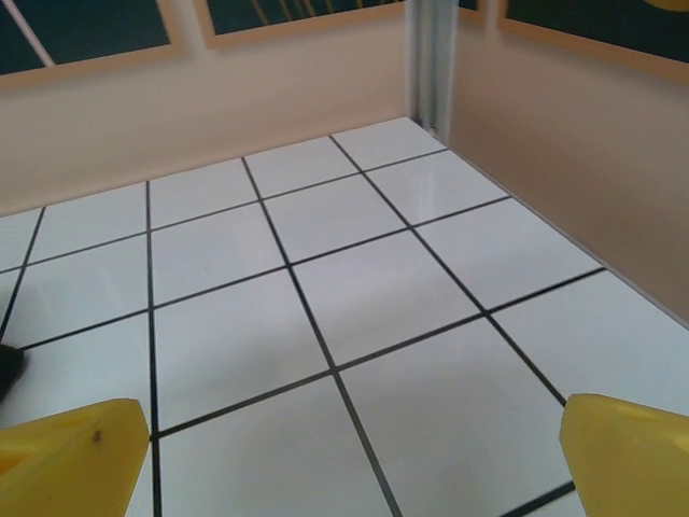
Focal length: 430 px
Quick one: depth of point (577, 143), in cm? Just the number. 34.0
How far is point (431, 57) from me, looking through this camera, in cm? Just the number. 48.0
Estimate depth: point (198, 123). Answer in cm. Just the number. 45.8
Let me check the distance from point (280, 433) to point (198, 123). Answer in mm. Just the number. 362
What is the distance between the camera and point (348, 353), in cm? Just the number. 25.0
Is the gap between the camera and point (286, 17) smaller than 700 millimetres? Yep.
